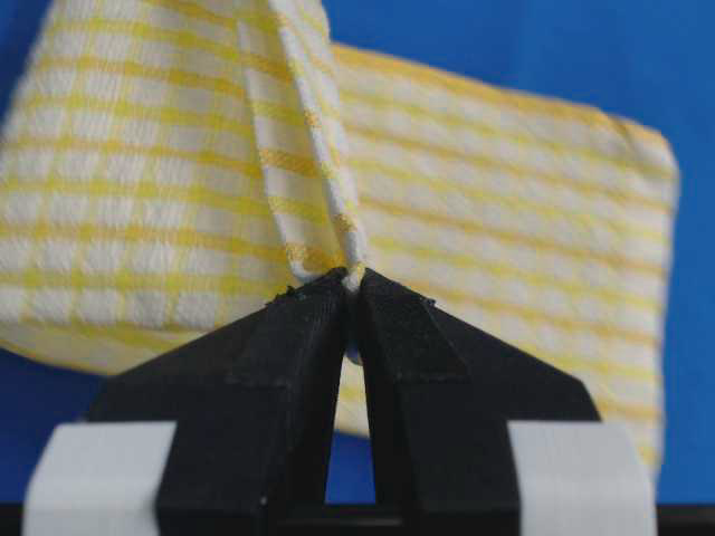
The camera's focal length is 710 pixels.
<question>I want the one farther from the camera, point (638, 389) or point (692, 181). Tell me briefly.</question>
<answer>Probably point (692, 181).</answer>
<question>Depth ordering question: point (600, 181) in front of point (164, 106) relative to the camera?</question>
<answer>No</answer>
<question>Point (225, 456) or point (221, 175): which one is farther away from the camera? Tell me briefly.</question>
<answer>I'd go with point (221, 175).</answer>
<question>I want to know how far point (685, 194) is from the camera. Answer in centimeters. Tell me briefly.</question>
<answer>Roughly 25.6 centimetres from the viewpoint.</answer>
